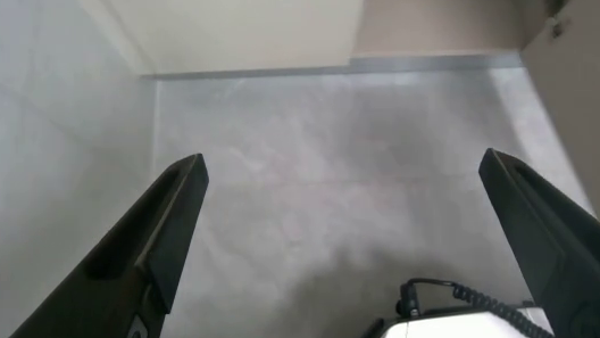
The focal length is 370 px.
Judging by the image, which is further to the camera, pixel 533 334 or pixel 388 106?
pixel 388 106

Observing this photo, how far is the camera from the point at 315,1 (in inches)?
23.34

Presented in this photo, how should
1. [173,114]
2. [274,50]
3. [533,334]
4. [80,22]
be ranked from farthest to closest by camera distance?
[173,114] > [274,50] > [80,22] > [533,334]

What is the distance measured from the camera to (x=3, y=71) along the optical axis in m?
0.41

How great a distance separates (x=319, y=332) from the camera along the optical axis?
0.71m

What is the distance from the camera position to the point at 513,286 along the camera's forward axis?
731 millimetres

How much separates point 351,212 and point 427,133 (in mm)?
256

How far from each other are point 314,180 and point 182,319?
38.2cm

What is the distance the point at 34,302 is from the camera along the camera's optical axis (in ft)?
1.41

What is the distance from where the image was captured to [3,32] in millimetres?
416

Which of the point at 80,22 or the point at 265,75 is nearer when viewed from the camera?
the point at 80,22

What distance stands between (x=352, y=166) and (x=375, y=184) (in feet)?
0.21

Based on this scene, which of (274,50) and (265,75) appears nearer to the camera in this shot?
(274,50)

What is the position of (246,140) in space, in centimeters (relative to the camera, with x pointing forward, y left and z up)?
(83.7, 11.9, 6.3)

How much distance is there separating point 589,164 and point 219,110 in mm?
736

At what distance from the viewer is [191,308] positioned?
28.51 inches

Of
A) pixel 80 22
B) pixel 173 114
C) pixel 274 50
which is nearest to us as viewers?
pixel 80 22

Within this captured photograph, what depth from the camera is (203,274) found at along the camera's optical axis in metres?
0.74

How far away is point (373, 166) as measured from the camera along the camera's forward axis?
0.81m

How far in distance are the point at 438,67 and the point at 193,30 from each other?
0.54m

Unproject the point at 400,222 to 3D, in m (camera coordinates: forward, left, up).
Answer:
(0.773, -0.214, -0.113)

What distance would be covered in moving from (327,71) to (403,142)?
24.5cm

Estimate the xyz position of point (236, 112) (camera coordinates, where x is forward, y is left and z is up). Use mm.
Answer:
(859, 142, 129)
